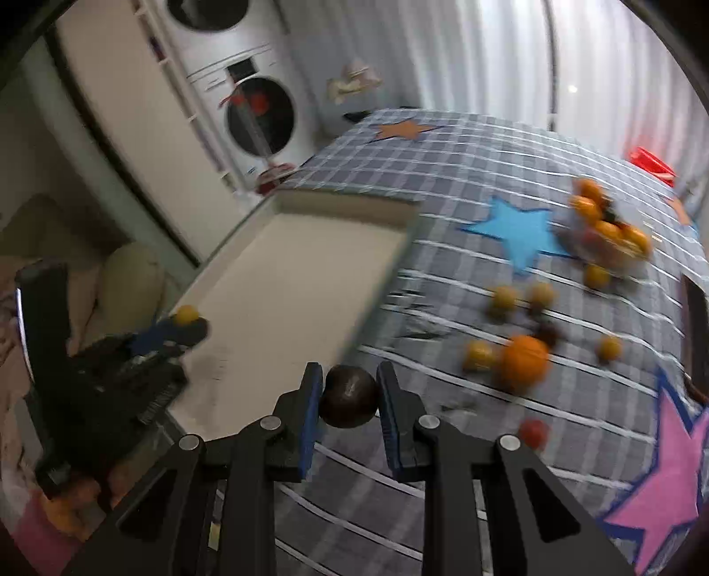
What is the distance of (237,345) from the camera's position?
0.24m

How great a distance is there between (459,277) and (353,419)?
177mm

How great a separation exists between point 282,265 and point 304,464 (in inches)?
9.83

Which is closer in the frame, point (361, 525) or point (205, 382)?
point (361, 525)

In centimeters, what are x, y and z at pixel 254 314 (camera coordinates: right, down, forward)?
(-9.2, 1.2, 26.2)

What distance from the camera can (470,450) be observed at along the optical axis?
0.06 meters

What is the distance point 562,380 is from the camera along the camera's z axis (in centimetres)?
15.4

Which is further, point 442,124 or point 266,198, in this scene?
point 442,124

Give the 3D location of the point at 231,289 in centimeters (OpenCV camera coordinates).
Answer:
(-13.2, -1.5, 29.2)

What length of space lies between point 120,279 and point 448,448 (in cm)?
79.3

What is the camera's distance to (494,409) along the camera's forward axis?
16.2 cm

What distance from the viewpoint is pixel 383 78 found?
1216 millimetres

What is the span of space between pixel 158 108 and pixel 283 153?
93.5 cm

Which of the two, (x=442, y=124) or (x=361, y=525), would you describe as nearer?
(x=361, y=525)

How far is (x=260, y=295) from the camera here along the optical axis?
275 millimetres

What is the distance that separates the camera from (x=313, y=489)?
15.9 centimetres

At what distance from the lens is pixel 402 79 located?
118.0cm
